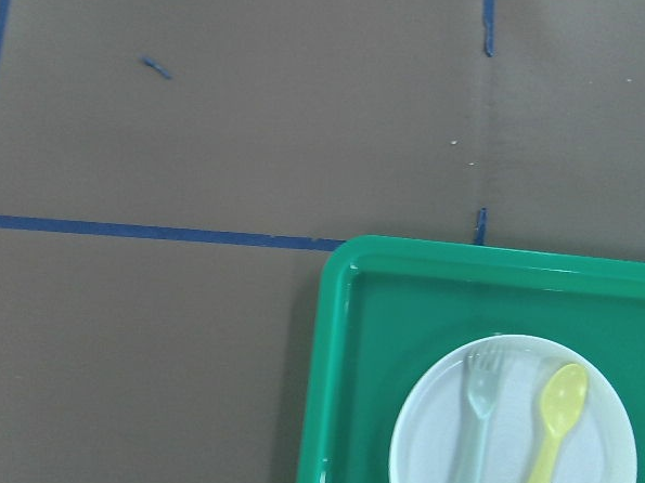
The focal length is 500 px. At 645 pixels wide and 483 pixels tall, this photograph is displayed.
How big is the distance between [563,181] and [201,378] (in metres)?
0.336

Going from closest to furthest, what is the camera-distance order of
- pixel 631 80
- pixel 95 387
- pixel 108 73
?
pixel 95 387
pixel 108 73
pixel 631 80

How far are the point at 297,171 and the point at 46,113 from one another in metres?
0.204

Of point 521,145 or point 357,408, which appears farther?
point 521,145

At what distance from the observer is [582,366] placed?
0.384 meters

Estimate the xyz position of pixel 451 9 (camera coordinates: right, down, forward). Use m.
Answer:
(0.112, -0.201, 0.438)

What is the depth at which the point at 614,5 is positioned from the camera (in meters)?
0.450

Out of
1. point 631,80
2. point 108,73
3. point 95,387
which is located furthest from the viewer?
point 631,80

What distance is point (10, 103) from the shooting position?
40.0 centimetres

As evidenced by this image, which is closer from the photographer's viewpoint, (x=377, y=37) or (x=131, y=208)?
(x=131, y=208)

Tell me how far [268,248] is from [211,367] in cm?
10.1

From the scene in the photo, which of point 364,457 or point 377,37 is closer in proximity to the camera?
point 364,457

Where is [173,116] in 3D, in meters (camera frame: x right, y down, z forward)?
(-0.120, -0.101, 0.408)

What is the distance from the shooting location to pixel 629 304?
1.352 ft

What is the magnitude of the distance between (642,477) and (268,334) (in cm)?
31.9

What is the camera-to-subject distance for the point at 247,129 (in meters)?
0.411

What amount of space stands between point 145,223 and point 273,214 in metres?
0.100

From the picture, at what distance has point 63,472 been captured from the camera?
36.5 centimetres

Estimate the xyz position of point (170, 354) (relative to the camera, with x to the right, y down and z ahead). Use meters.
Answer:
(-0.116, 0.086, 0.382)

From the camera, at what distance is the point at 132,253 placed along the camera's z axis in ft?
1.280

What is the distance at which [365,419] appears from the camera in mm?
385

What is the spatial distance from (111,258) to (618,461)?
42.1 cm

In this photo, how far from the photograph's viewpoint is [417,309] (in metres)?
0.400
